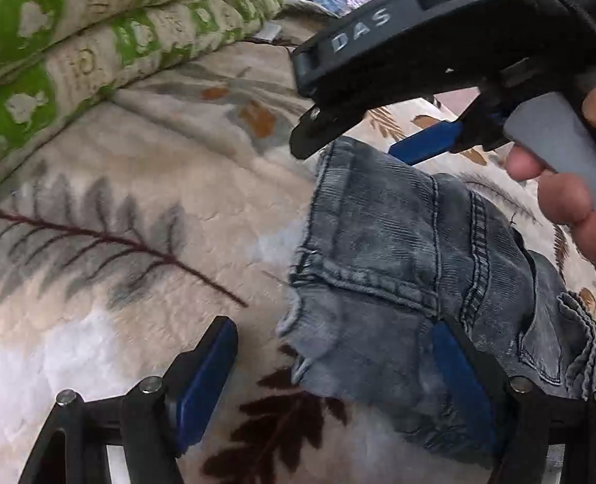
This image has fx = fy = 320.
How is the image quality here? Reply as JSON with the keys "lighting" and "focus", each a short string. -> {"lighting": "fairly even indoor-looking light, with bright patches at the lower left", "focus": "mostly clear, slightly soft"}
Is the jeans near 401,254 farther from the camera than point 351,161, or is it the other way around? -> point 351,161
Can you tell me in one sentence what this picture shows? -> A folded grey denim garment lies on a cream blanket with a leaf pattern, with black and blue gripper jaws around it and a hand holding a black device marked "DAS" at the upper right.
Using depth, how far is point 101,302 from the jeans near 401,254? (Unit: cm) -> 12.5
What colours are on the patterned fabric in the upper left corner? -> Green and cream
